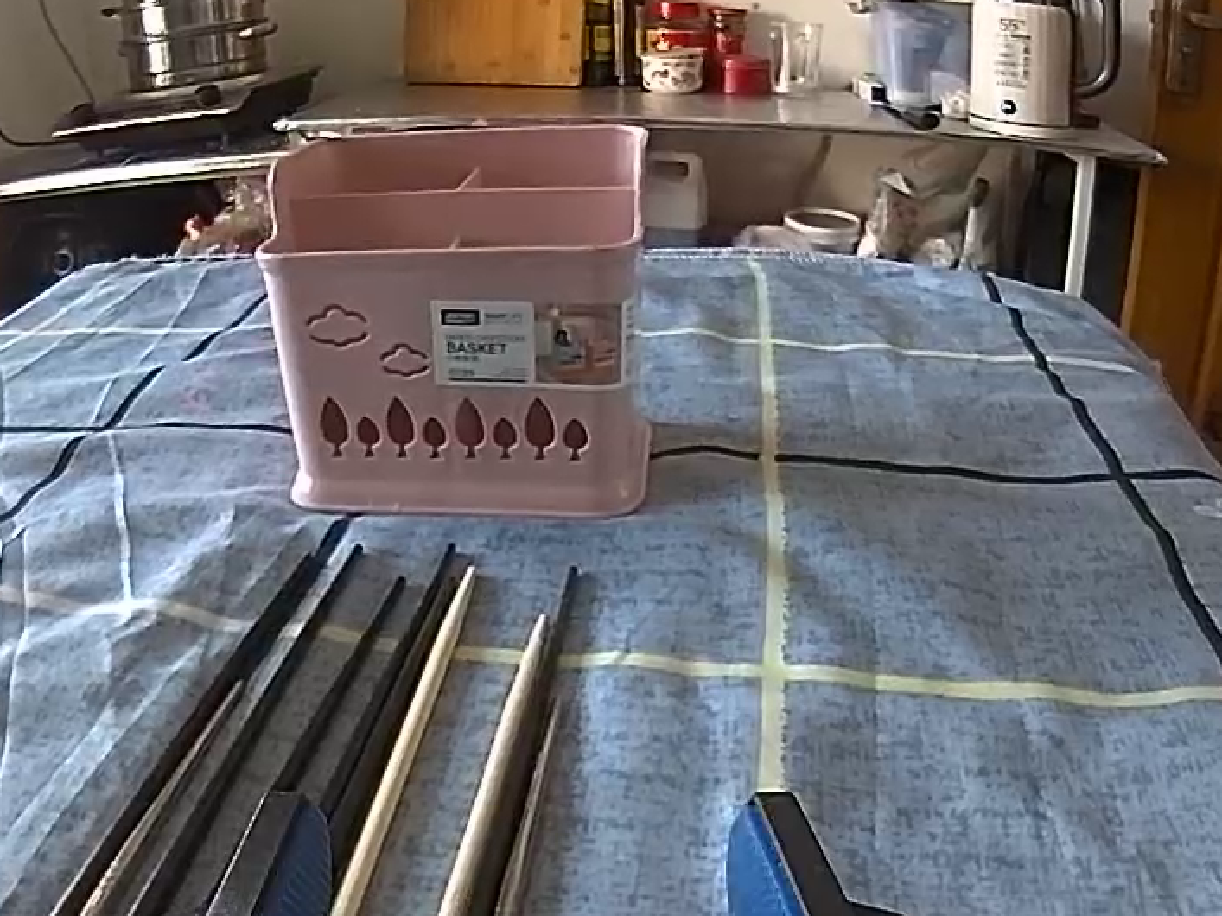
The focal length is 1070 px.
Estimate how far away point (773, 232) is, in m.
1.638
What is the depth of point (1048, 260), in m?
1.471
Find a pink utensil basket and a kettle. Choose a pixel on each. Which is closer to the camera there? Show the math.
Pink utensil basket: pixel (445, 272), depth ~ 38.1 cm
Kettle: pixel (1031, 76), depth ~ 113.9 cm
Depths: 38.1 < 113.9
Closer: pink utensil basket
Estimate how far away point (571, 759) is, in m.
0.300
